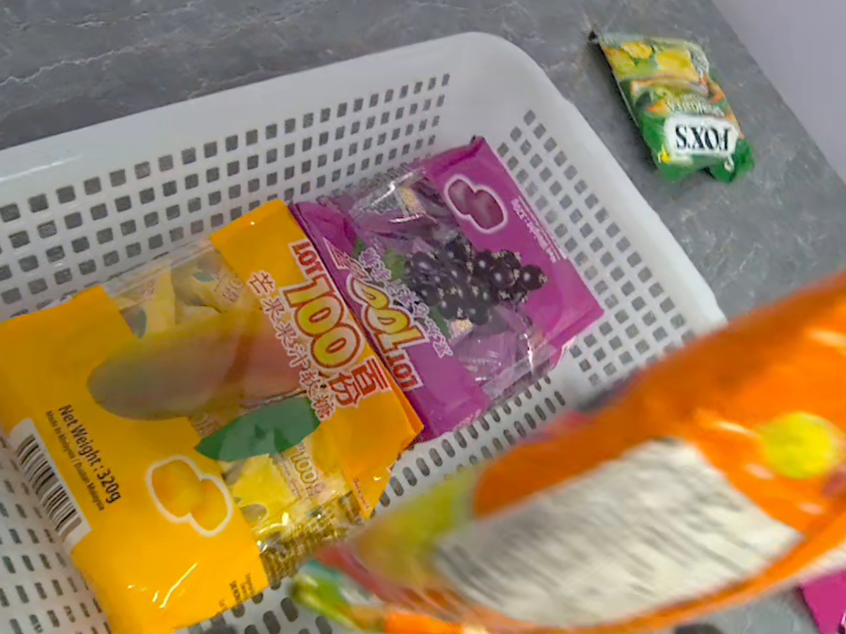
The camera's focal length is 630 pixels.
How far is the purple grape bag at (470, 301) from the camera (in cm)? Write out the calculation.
Actual span ≈ 13.3 cm
Opposite edges: (397, 173), (520, 387)
Span in pixels = √((520 − 397)² + (387 − 173)²) = 247 px
Distance from the camera = focal length × actual span ÷ span in pixels = 630 × 13.3 ÷ 247 = 33.9 cm
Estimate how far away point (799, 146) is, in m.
0.679
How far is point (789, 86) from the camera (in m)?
0.717
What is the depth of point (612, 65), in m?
0.582
